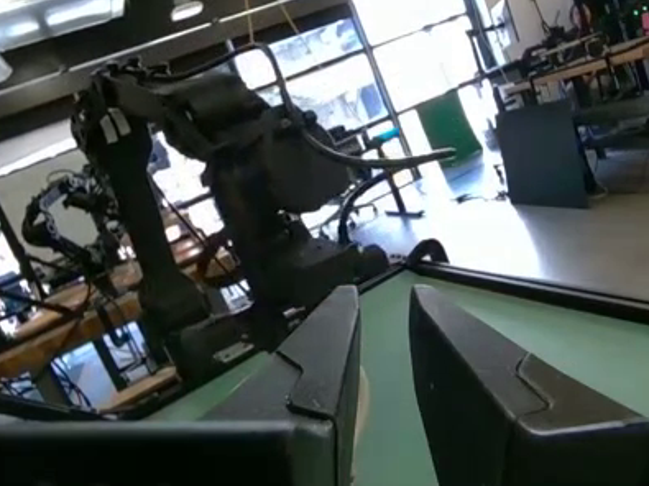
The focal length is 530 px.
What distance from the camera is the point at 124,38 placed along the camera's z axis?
12.063 ft

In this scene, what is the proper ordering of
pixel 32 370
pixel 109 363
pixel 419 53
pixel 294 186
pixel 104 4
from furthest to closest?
pixel 419 53 → pixel 104 4 → pixel 109 363 → pixel 32 370 → pixel 294 186

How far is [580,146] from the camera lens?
106.87 inches

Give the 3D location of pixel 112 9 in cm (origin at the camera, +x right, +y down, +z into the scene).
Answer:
(-141.6, -157.1, 354.8)

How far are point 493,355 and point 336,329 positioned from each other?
24mm

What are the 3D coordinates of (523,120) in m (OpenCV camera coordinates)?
(1.159, -0.713, 3.024)

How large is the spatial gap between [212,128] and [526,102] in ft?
10.241

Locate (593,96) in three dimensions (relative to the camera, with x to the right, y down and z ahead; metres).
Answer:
(1.484, -0.809, 2.829)

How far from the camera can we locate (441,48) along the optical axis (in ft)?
13.101

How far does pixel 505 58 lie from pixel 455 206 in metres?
1.099

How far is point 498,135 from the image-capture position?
128.04 inches

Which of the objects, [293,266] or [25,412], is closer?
[293,266]

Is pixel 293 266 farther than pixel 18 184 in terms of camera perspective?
No

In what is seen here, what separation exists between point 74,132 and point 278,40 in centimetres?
353.4

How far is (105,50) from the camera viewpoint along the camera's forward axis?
367.3 centimetres

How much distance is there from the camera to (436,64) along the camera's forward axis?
4010 mm

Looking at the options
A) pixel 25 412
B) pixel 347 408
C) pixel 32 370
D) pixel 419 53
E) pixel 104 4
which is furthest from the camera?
pixel 419 53

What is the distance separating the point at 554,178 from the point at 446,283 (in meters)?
2.455

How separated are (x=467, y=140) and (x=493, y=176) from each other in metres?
0.312

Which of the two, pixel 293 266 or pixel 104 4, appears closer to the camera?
pixel 293 266

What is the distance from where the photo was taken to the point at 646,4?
2.566 m

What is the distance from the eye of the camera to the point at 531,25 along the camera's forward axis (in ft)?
11.591

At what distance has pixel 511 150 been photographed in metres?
3.177
